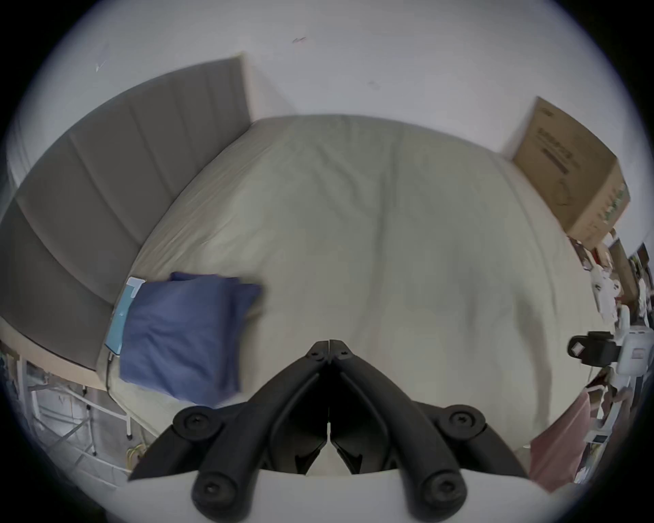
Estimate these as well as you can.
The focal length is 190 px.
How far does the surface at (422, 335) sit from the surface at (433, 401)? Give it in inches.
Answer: approx 3.7 inches
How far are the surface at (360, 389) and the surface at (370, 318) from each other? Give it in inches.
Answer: Close to 7.3 inches.
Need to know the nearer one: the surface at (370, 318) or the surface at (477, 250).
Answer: It looks like the surface at (370, 318) is nearer.
